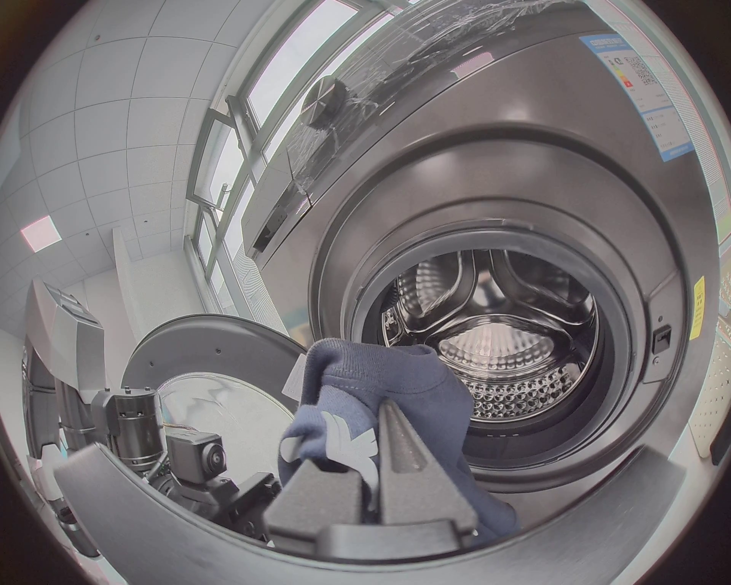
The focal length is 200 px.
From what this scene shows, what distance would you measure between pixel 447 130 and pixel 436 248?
0.093 m

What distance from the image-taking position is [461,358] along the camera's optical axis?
471mm

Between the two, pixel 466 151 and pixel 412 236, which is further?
pixel 412 236

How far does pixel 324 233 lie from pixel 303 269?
69mm

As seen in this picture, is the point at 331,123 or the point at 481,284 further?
the point at 481,284

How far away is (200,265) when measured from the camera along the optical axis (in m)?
3.098

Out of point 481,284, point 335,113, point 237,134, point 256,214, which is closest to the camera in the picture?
point 335,113

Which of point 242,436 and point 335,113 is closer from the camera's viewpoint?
point 335,113

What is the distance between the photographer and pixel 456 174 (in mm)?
130

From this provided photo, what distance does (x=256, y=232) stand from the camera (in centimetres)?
28.8

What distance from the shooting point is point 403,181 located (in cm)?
15.5

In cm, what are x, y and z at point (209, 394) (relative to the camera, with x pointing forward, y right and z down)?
(21.0, -21.8, 14.3)

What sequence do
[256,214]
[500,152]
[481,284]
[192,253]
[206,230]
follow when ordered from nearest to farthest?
[500,152] → [256,214] → [481,284] → [206,230] → [192,253]

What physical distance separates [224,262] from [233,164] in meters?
1.319

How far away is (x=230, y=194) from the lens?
1.792 m

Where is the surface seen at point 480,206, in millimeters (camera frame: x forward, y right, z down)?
(131, 86, -65)

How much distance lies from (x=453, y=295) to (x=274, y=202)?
41.0cm

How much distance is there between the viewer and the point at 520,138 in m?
0.091

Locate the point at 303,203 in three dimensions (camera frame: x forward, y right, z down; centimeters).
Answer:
(21.5, -7.5, -10.4)

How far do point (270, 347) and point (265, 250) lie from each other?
161mm

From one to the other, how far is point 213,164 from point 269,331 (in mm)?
2895

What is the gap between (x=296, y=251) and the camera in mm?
257

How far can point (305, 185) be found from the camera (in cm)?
20.1
